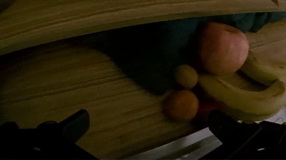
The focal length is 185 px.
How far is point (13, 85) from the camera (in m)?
0.166
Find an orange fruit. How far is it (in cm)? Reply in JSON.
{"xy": [181, 105], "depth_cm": 17.4}
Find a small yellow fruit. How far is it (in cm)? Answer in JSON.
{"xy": [186, 76], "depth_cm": 18.6}
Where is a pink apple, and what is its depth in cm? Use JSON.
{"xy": [222, 48], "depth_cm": 16.9}
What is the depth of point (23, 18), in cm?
13.0
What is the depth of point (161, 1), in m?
0.163
